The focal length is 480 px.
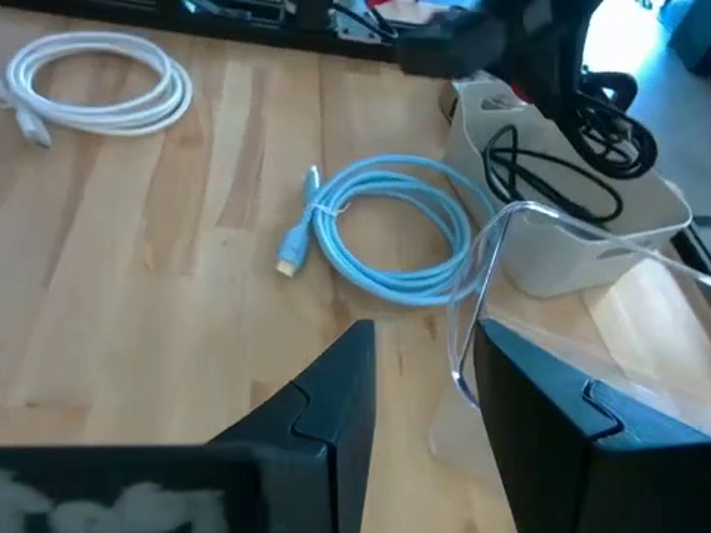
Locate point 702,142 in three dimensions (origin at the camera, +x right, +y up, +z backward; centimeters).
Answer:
(182.9, 65.2, -239.0)

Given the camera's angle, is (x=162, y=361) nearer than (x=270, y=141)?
Yes

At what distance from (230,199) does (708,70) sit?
366.0 cm

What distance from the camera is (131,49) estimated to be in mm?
479

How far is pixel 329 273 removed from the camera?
0.371 m

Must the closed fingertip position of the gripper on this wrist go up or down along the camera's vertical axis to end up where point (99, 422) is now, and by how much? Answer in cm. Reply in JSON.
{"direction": "down", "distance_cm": 7.0}

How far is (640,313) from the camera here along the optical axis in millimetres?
399

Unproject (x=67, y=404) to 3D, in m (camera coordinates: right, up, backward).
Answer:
(-0.162, -0.078, -0.283)

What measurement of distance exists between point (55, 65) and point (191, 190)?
205 mm

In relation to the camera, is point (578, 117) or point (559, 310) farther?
point (559, 310)

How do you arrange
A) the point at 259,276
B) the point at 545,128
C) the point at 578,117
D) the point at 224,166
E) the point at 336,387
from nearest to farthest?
the point at 336,387
the point at 578,117
the point at 259,276
the point at 224,166
the point at 545,128

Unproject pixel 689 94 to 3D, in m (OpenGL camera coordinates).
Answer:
(2.002, 1.036, -2.723)

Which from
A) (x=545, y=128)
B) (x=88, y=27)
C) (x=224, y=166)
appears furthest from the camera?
(x=88, y=27)

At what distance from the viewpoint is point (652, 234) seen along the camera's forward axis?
0.351 m

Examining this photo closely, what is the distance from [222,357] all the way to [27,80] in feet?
1.004

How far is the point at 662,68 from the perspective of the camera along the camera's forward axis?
9.427ft

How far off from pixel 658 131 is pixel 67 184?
2.769 metres

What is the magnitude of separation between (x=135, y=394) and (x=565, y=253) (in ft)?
0.980

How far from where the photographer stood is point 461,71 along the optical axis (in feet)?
0.771

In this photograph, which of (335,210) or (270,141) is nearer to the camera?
(335,210)

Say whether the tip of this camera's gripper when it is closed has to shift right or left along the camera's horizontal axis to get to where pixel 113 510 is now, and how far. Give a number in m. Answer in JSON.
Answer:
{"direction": "left", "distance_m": 0.037}

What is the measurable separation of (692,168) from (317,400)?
2.770m

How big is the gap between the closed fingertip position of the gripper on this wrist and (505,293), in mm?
299

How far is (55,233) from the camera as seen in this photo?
0.353m

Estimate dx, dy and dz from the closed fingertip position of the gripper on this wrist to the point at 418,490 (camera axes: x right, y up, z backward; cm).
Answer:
(1.9, -11.5, -17.5)

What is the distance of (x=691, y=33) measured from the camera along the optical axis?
2.910 metres

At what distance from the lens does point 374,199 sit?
43.0cm
